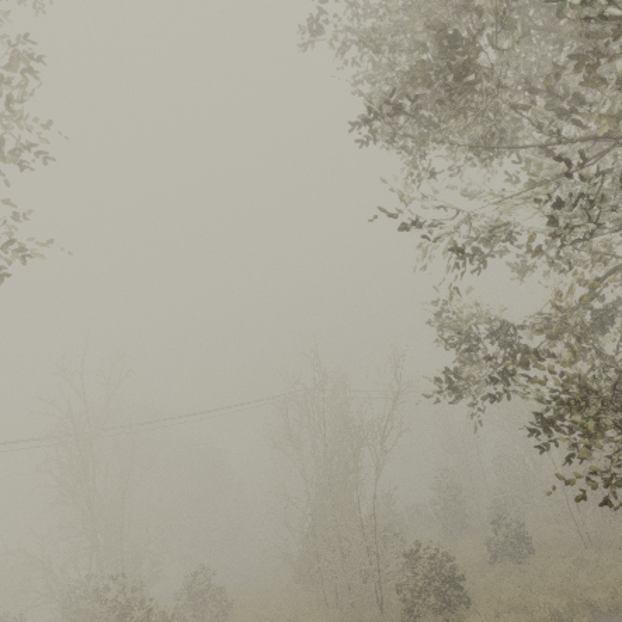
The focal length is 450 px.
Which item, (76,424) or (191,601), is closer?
(191,601)

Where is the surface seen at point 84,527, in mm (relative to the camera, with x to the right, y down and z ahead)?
(-11554, 11003, 24615)

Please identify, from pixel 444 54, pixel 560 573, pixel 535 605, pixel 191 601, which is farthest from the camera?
pixel 191 601

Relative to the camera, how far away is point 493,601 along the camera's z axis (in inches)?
662

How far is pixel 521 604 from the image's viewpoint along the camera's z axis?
15.8 meters

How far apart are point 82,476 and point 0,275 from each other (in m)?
21.0

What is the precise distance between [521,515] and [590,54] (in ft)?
109

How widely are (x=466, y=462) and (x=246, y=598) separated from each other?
652 inches

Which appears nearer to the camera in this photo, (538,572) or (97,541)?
(538,572)

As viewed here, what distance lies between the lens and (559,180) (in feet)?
18.7

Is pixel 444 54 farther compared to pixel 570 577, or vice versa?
pixel 570 577

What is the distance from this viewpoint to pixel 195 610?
24.3 metres

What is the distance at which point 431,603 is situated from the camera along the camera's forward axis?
50.6 ft

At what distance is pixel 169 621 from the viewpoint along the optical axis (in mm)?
16955

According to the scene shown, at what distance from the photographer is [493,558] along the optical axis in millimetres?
21190

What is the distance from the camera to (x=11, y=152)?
24.0 ft

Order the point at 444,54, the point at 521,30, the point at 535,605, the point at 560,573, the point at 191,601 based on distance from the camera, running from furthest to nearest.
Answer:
the point at 191,601 → the point at 560,573 → the point at 535,605 → the point at 444,54 → the point at 521,30

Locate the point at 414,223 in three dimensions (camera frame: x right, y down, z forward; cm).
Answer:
(118, -100, 492)
